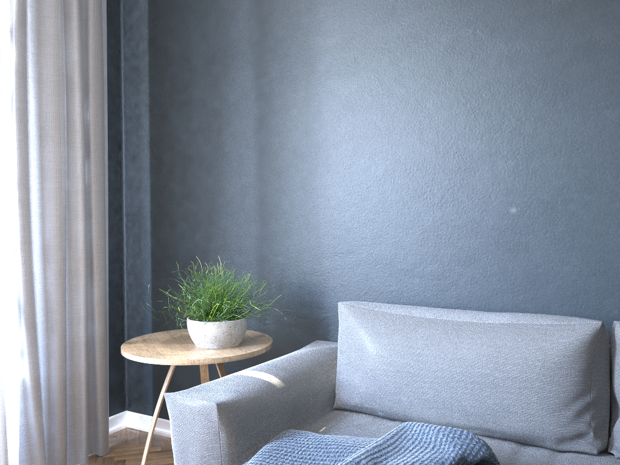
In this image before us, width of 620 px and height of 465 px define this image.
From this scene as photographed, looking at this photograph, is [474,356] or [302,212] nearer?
[474,356]

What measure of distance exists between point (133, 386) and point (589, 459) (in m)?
2.21

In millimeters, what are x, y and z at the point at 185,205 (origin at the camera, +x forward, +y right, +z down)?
(2668, -618, -177)

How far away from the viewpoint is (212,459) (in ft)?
4.84

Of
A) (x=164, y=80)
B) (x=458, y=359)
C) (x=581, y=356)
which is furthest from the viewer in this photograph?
(x=164, y=80)

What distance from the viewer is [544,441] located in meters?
1.56

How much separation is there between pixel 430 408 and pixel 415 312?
32 centimetres

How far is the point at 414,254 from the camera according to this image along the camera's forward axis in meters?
2.11

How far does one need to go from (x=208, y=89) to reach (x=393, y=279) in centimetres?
128

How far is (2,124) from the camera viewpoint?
81.4 inches

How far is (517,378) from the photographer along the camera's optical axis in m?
1.57

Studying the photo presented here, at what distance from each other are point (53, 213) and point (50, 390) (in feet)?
2.49

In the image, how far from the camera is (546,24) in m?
1.87

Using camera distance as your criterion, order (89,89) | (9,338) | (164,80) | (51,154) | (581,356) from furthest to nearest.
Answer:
(164,80)
(89,89)
(51,154)
(9,338)
(581,356)

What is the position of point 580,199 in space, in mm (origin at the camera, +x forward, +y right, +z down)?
(1830, 924, -142)

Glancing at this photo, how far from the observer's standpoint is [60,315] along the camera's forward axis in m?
2.29

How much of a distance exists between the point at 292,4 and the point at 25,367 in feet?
6.23

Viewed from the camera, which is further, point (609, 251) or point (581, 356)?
point (609, 251)

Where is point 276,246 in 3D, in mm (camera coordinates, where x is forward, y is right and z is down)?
(2419, -151, 23)

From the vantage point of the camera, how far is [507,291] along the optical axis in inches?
76.8

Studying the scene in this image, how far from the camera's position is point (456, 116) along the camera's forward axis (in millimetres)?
2022

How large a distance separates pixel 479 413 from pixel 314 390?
55 centimetres

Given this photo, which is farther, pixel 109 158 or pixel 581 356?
pixel 109 158
